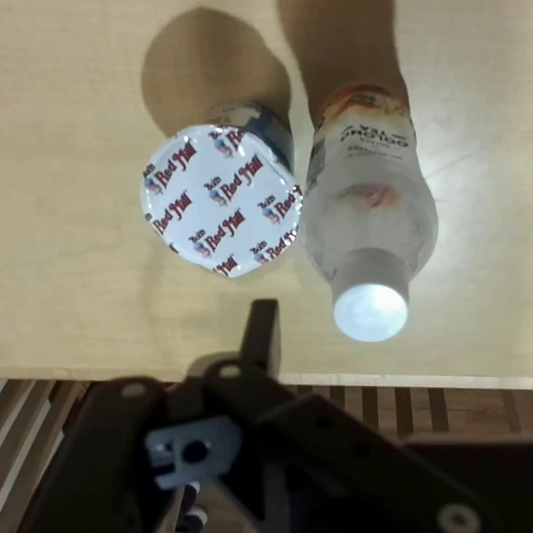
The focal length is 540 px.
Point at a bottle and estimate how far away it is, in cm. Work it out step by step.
Location: (373, 215)
Endpoints: (303, 202), (437, 224)
Span in the image = √((437 - 303)² + (224 - 202)²) = 136 px
Actual span ≈ 6.3 cm
Distance from the camera = focal length · actual span / span in the image = 540 · 6.3 / 136 = 25.0 cm
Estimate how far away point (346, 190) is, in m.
0.239
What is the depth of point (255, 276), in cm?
45.7
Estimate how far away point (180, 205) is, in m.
0.327
